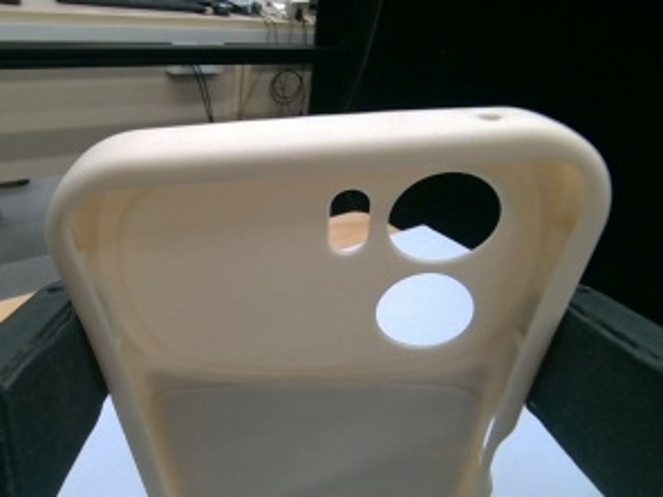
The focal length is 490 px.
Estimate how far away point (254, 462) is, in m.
0.099
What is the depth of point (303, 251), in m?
0.075
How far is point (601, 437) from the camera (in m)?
0.072
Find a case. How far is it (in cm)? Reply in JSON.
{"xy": [316, 426], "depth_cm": 9.4}
